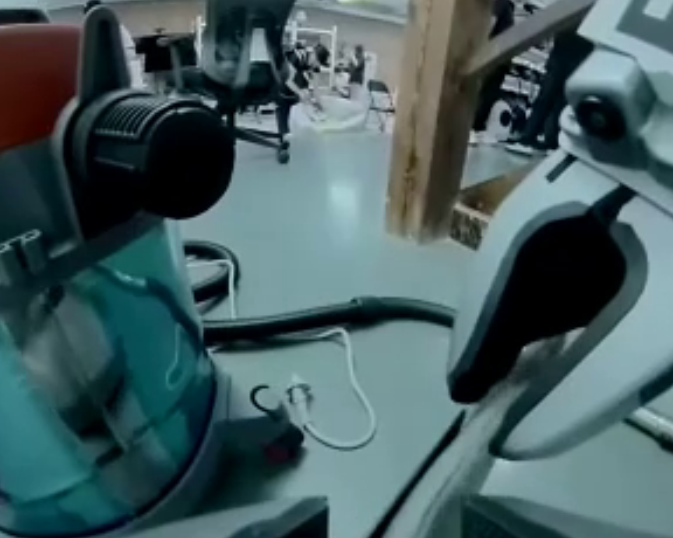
Query: please estimate depth for pixel (262, 499)
A rough figure will do.
Result: About 348 mm
Query: Please report the distance between the lens and pixel (314, 139). A rough figure will do.
Result: About 2667 mm
Query: Could you check if pixel (449, 61) is closer to the camera than 410 mm? Yes or no?
Result: No
